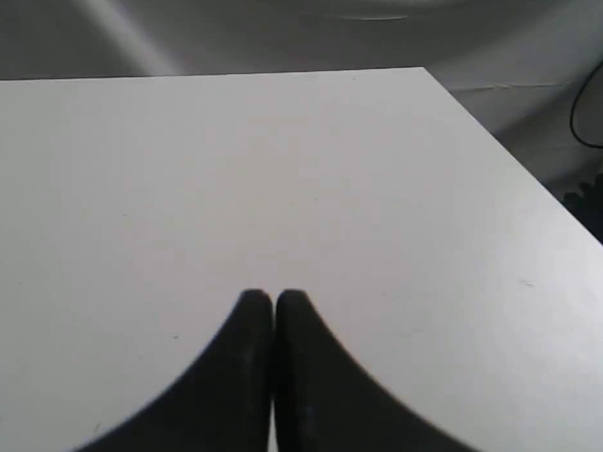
Find the distance between the spot at (120,19) and the camera. Report lengths in cm. Leave out the unit. 91.7
Give the depth of the spot at (214,64) relative to the camera. Report lengths in cm. Leave out the unit. 100.5
So how far is the spot at (214,64) from the spot at (434,101)? Report lengths in cm. Leave out the unit. 50.2
Could you estimate how far the spot at (560,155) is from the camera? Report lengths in cm. Leave out the unit. 139.5
